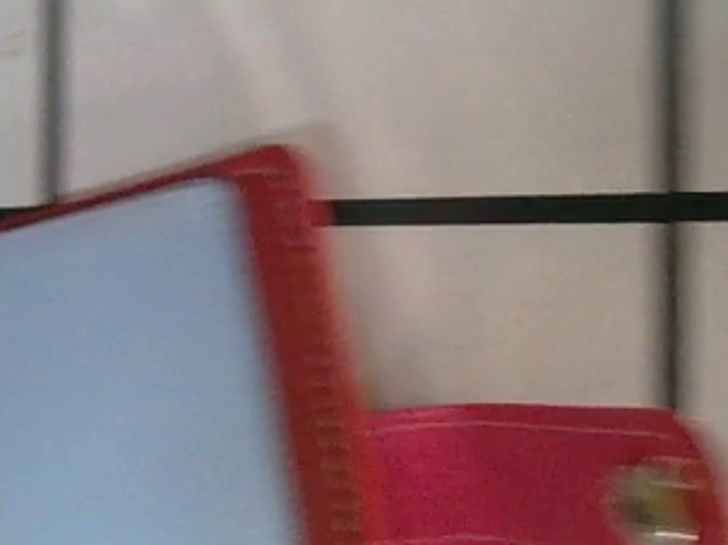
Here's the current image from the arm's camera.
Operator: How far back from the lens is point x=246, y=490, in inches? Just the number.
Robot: 5.4
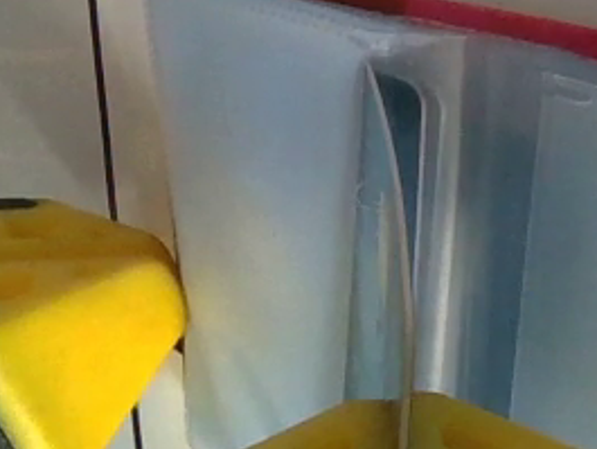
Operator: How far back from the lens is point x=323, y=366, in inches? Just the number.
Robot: 5.3
